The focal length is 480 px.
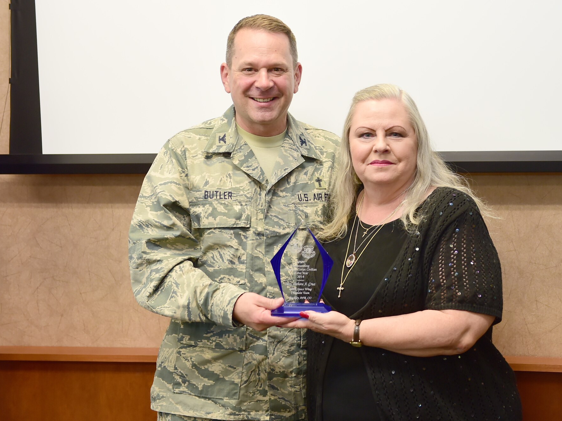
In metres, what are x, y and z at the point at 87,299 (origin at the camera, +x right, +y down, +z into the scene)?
(-0.92, 0.42, 2.28)

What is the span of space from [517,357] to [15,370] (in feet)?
7.34

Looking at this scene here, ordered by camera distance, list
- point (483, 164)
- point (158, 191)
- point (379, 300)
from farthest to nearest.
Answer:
1. point (483, 164)
2. point (158, 191)
3. point (379, 300)

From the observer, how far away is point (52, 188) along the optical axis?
2281mm

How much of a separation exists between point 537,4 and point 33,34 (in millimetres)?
2182

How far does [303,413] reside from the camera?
1559mm

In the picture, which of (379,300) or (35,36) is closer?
(379,300)

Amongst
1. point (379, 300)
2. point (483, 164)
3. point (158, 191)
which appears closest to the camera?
point (379, 300)

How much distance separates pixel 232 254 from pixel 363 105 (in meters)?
0.62

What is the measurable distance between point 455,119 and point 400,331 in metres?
1.21

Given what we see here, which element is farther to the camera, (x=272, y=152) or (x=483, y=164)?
(x=483, y=164)

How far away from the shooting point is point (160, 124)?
217 centimetres

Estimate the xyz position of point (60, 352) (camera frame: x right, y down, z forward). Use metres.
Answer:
(-1.00, 0.65, 2.18)

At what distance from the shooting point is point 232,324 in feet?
4.38

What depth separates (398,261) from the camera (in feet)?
4.17

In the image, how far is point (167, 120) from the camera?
2170 mm

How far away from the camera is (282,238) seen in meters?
1.56

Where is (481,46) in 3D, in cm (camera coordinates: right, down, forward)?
(84, -69, 202)

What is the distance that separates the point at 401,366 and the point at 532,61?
1480 millimetres

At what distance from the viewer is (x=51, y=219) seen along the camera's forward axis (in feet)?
7.50

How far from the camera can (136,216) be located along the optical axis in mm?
1514

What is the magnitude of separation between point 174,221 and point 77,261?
103cm

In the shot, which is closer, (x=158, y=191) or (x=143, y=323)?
(x=158, y=191)
